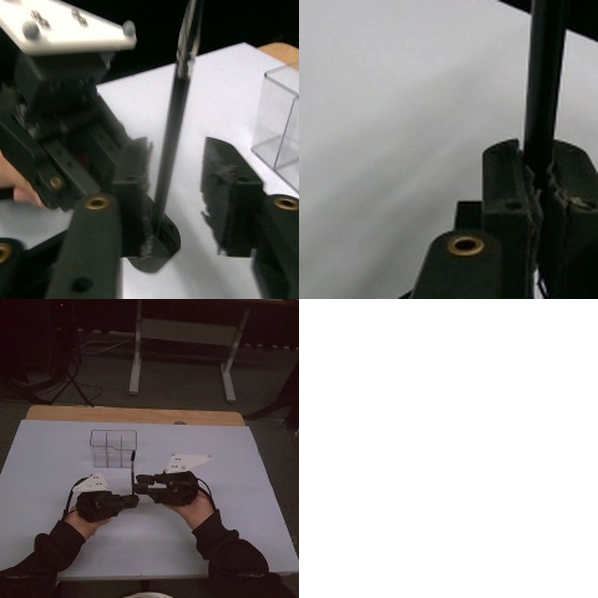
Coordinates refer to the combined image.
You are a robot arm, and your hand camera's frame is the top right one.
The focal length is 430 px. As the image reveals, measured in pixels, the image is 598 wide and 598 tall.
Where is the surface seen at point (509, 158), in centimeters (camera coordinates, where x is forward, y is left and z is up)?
(10.5, -1.5, -0.2)

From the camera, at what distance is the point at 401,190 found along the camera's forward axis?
0.24 metres

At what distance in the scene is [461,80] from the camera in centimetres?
35.1

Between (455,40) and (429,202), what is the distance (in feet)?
0.70

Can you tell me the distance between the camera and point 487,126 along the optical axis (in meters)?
0.31

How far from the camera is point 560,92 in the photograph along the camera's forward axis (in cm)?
37.4

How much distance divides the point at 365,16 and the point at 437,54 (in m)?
0.08

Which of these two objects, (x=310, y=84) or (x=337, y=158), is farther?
(x=310, y=84)

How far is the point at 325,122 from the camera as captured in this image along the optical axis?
0.28 metres

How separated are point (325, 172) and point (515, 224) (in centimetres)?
18.1

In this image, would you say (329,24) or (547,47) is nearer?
(547,47)

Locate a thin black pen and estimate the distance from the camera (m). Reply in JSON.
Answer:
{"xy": [547, 52], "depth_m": 0.085}

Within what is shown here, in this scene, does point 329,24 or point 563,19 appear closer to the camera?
point 563,19

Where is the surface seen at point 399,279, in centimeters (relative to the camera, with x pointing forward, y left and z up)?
(19.9, 2.2, -6.0)

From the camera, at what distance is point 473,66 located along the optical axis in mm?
376

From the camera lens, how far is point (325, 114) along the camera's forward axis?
0.28 metres

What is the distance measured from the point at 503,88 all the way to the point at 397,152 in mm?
128

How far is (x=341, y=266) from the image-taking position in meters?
0.20
